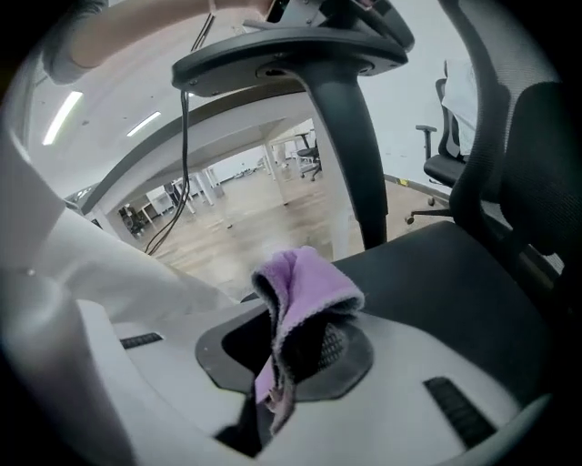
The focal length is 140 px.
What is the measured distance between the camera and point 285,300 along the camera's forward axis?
0.086m

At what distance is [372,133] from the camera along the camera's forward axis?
12.4 cm

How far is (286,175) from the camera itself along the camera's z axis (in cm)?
262.7

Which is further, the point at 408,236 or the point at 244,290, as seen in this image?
the point at 244,290

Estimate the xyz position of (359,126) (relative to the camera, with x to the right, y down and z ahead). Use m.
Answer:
(0.073, -0.111, 0.118)

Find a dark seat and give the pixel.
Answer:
(436,274)

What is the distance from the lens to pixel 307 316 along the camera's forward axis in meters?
0.070

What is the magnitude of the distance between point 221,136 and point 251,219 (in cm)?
128.5

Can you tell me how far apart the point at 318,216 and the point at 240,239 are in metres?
0.748

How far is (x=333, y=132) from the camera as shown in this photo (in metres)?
0.123

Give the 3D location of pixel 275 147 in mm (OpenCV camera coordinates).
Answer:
(-403, -2235, 3382)

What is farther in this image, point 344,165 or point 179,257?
point 179,257

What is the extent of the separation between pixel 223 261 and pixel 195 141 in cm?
99.4

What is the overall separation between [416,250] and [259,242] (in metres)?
1.065

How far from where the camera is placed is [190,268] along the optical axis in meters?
1.103

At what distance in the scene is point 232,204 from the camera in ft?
7.041

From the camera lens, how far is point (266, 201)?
5.884ft

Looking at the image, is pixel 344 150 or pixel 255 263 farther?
pixel 255 263
